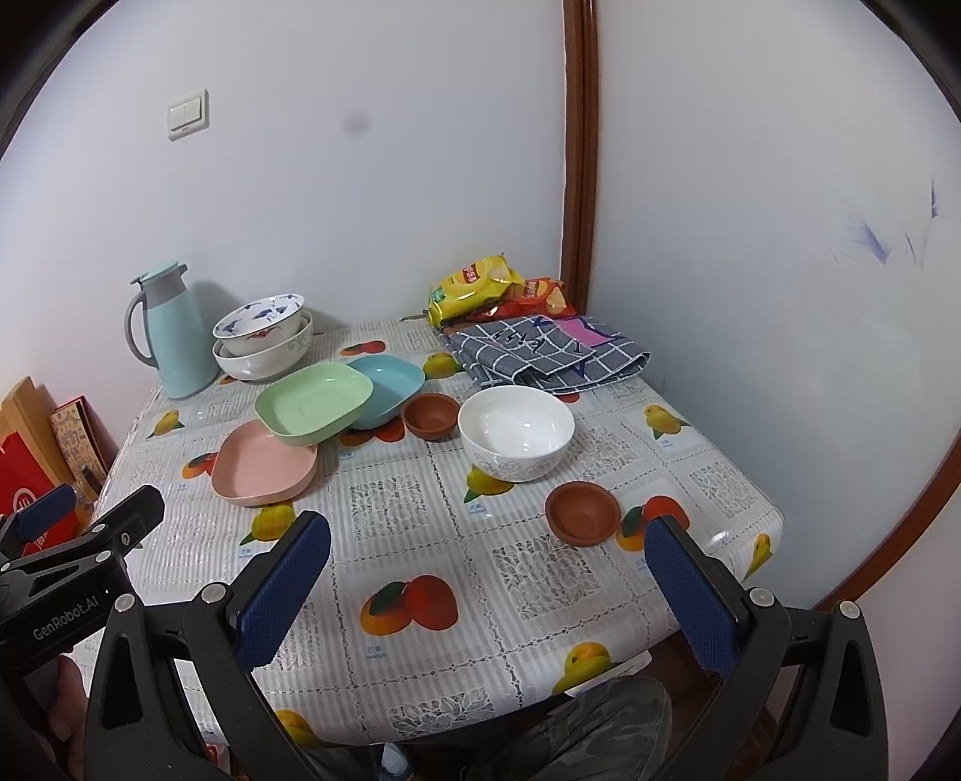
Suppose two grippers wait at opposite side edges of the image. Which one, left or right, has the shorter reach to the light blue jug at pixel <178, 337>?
left
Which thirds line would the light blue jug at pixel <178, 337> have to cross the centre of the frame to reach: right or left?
right
